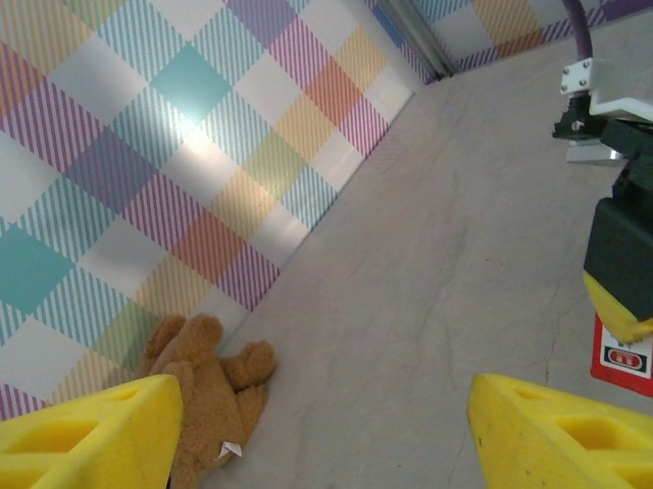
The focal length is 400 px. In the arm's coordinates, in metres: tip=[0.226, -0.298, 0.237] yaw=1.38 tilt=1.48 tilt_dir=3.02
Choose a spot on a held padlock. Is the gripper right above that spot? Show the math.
Held padlock: at (622, 357)
Going straight down, the gripper lands: below the image
Error right in the image ≈ 0.067 m
Error up in the image ≈ 0.078 m
Image right, in the arm's axes = (cos(yaw), sin(yaw)) = (cos(1.38), sin(1.38)) = (0.190, 0.982)
Image up, in the arm's axes = (-sin(yaw), cos(yaw)) = (-0.982, 0.190)
Move = error right × image right + error up × image up = 0.067 × (0.190, 0.982) + 0.078 × (-0.982, 0.190) = (-0.064, 0.081) m
Target = tip + move = (0.226, -0.298) + (-0.064, 0.081) = (0.162, -0.217) m
Length of the move = √((-0.064)² + 0.081²) = 0.103 m
Lined up (within 0.02 m)? 0.103 ≥ 0.02, so no
